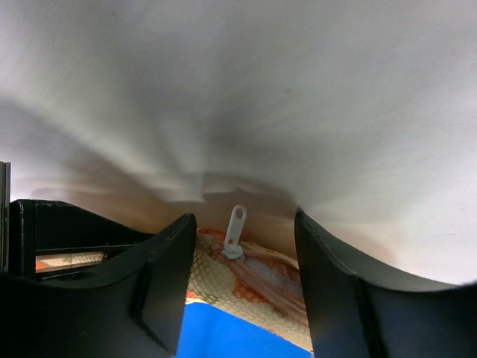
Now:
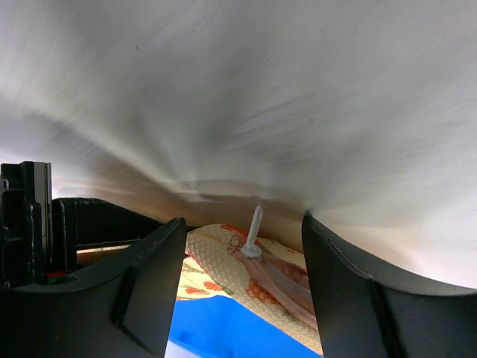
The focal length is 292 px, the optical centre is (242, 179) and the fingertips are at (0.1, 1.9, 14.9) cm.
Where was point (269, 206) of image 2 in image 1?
[260, 204]
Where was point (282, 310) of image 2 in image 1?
[271, 307]
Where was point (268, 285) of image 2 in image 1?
[255, 283]
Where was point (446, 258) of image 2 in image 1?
[427, 253]
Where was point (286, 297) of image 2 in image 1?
[274, 293]
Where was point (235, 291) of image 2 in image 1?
[220, 296]
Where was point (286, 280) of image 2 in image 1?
[274, 276]
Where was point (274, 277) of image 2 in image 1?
[261, 275]
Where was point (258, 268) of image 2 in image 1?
[243, 268]
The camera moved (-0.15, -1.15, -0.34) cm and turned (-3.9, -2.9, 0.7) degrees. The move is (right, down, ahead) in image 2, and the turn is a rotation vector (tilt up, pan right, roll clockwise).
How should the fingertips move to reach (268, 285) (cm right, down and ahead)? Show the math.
In image 1: (255, 283)
Lens distortion: small
Without the rotation = (255, 283) rotated by (3.9, 2.9, -0.7) degrees = (271, 261)
Shift in y = 261 − 285 = -24 px
Pixels from centre = 261 − 179 = 82 px
Depth = (focal length × move down − pixels from centre × move ahead) / shift = (292 × (-1.15) − 82 × (-0.34)) / (-24) = (-335.8 − (-27.88)) / (-24) = -307.92 / (-24) = 12.8 cm
Right of the camera = (x − centre x) × depth / focal length = (268 − 242) × 12.8 / 292 = 1.1 cm
Down from the camera = (y − centre y) × depth / focal length = (285 − 179) × 12.8 / 292 = 4.6 cm
Offset = (right, down, depth) − fingertips = (1.1, 4.6, 12.8) − (0.1, 1.9, 14.9) = (1.0, 2.7, -2.1) cm
Between the fingers? maybe
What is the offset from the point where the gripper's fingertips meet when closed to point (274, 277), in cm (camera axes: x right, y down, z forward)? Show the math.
In image 1: (261, 275)
Lens distortion: small
Without the rotation = (261, 275) rotated by (3.9, 2.9, -0.7) degrees = (276, 253)
Shift in y = 253 − 277 = -24 px
Pixels from centre = 253 − 179 = 74 px
Depth = (focal length × move down − pixels from centre × move ahead) / shift = (292 × (-1.15) − 74 × (-0.34)) / (-24) = (-335.8 − (-25.16)) / (-24) = -310.64 / (-24) = 12.9 cm
Right of the camera = (x − centre x) × depth / focal length = (274 − 242) × 12.9 / 292 = 1.4 cm
Down from the camera = (y − centre y) × depth / focal length = (277 − 179) × 12.9 / 292 = 4.3 cm
Offset = (right, down, depth) − fingertips = (1.4, 4.3, 12.9) − (0.1, 1.9, 14.9) = (1.3, 2.4, -2.0) cm
Between the fingers? maybe
